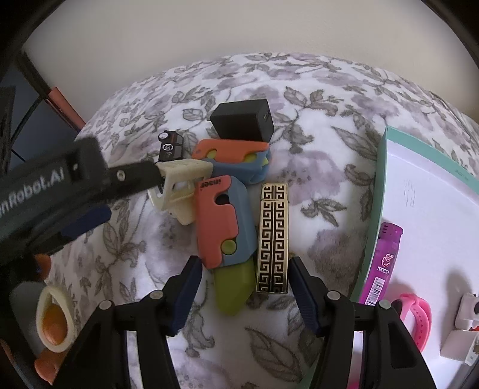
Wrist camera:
[request] For my depth test, please say which of the gold-and-black patterned lighter and the black charger block is the farther object.
[reply] the black charger block
[request] How wide is the gold-and-black patterned lighter, for grasping purposes (centimeters)? No need to be exact.
[reply] 2 centimetres
[request] Could you estimate how far the floral cloth is from the camera (centimeters)? No need to be exact.
[reply] 17 centimetres
